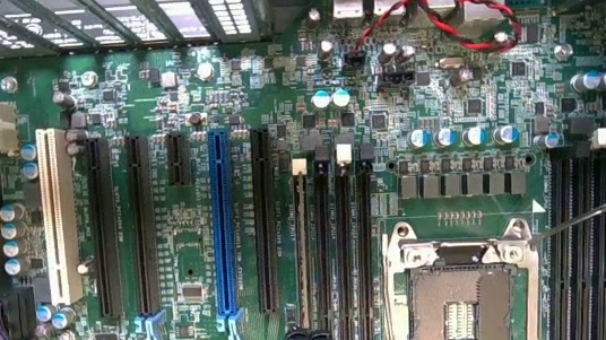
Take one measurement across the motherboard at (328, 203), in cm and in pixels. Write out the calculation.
Actual size ≈ 28.2 cm
Endpoints: (2, 216), (576, 194)
Size in the image = √((576 - 2)² + (216 - 194)²) = 574 px
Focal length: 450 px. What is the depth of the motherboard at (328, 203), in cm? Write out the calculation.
Distance from the camera = focal length · actual size / size in the image = 450 · 28.2 / 574 = 22.1 cm
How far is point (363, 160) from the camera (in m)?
0.200
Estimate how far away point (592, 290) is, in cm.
21.6
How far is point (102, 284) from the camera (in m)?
0.222
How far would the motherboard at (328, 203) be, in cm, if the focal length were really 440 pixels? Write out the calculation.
Distance from the camera = focal length · actual size / size in the image = 440 · 28.2 / 574 = 21.6 cm
